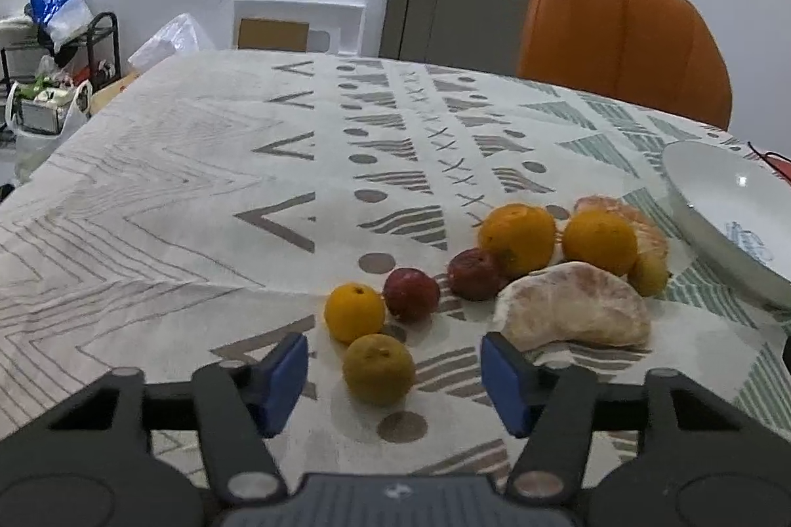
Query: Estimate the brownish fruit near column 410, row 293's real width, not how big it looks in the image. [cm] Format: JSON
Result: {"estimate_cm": 2.6}
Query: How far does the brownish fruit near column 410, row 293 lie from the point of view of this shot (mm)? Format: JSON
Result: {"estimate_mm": 209}
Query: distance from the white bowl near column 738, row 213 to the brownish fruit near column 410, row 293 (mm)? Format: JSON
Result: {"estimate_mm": 331}
